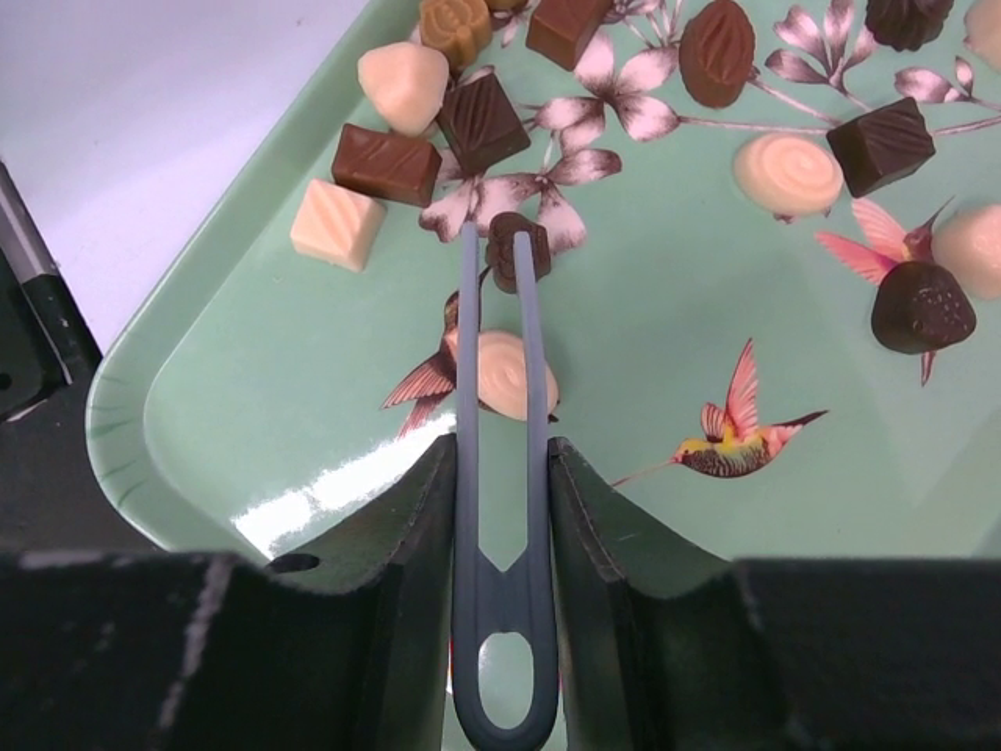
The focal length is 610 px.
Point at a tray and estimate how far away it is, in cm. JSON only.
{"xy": [241, 434], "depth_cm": 22.4}
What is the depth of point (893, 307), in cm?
21.6
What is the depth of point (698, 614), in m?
0.04
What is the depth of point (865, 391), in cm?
22.4
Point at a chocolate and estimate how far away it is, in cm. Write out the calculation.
Location: (881, 147)
Opposite edges: (868, 114), (897, 179)
Size in pixels = sqrt((897 - 868)^2 + (179 - 114)^2) = 71 px
True size: about 2.5 cm
Depth = focal length * true size / size in pixels = 610 * 2.5 / 71 = 21.5 cm
